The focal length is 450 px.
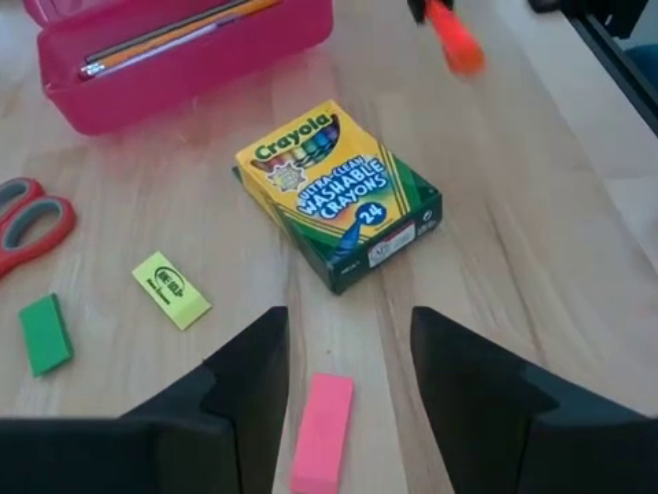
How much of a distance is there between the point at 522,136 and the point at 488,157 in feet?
0.09

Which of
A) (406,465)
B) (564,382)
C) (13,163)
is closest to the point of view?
(564,382)

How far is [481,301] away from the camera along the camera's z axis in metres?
0.22

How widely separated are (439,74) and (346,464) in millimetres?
266

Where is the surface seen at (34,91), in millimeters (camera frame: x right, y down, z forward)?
(-252, -133, 368)

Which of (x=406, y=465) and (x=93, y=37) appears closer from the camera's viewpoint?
(x=406, y=465)

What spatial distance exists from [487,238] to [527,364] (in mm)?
177

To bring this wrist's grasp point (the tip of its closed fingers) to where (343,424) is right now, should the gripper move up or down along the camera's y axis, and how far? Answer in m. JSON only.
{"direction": "down", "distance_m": 0.057}

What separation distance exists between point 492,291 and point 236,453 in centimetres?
19.0

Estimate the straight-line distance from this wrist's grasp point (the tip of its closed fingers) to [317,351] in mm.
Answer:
111

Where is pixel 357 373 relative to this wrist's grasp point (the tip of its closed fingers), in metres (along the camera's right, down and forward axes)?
(0.007, 0.039, 0.098)

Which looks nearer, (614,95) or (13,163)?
(614,95)

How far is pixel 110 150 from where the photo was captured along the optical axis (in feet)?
1.03

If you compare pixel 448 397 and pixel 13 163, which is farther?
pixel 13 163

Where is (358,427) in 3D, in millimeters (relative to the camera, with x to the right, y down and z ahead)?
(13, 79, 194)

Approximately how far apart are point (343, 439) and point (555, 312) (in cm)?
11.8

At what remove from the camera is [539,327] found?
0.696 ft

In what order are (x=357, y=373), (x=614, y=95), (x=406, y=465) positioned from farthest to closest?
(x=614, y=95) → (x=357, y=373) → (x=406, y=465)

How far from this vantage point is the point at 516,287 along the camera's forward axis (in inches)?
8.86

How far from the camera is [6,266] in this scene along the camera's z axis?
0.26m

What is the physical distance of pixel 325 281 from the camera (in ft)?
0.76

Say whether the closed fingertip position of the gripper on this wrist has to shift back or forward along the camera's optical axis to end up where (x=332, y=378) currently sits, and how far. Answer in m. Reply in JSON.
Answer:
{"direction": "forward", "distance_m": 0.093}

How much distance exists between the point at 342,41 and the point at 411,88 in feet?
0.27

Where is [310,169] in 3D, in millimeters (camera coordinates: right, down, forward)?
(-11, -43, 250)

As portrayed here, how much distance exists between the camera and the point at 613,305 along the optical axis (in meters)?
0.21

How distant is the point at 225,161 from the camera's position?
11.66 inches

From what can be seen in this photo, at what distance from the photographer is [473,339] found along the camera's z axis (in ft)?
0.28
